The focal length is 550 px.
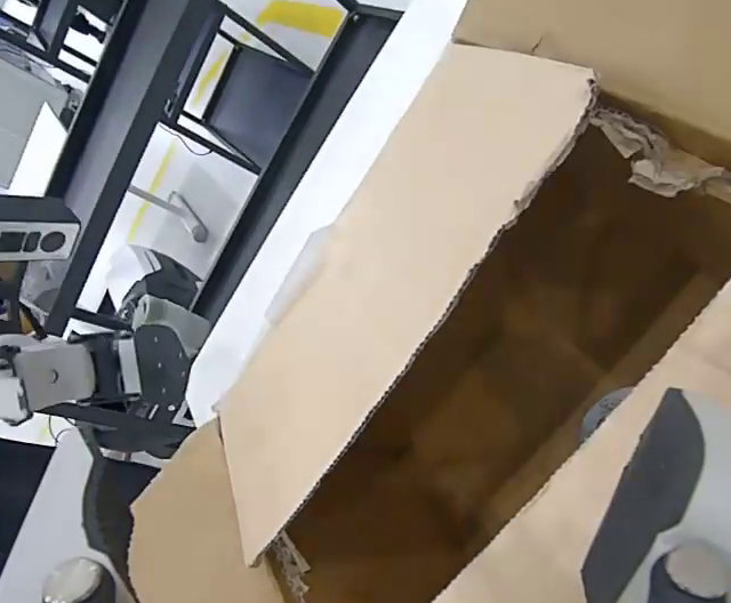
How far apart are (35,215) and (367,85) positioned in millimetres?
348

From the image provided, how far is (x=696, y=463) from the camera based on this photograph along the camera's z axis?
0.252 feet

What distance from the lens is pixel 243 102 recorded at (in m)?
1.772

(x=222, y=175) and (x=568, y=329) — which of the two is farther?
(x=222, y=175)

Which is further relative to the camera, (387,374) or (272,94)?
(272,94)

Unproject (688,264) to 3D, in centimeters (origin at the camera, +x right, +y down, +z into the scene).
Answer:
(18.0, -2.0, 30.3)

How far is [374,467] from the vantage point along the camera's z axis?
36.6 cm

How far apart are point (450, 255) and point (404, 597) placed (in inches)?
7.13

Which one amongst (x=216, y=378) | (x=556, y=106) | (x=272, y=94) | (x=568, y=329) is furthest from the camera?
(x=272, y=94)

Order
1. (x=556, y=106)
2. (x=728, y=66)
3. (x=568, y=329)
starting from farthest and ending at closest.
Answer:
(x=568, y=329)
(x=556, y=106)
(x=728, y=66)

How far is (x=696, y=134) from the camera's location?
16.4 centimetres

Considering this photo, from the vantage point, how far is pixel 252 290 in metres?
0.645

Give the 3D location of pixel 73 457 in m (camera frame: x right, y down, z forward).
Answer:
(-0.055, 0.030, 0.103)

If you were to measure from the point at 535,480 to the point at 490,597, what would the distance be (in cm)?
18.4

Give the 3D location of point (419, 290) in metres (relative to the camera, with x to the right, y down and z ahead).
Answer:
(0.020, -0.002, 0.220)

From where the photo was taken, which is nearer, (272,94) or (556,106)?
(556,106)

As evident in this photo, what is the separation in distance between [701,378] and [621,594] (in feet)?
0.272

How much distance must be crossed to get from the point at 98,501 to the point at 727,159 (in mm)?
183

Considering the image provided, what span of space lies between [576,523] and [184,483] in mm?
224

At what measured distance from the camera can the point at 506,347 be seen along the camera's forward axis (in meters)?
0.366

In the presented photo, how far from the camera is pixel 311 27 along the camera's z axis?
1.857m

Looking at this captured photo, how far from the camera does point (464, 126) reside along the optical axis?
23.4cm

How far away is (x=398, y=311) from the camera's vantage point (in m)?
0.226
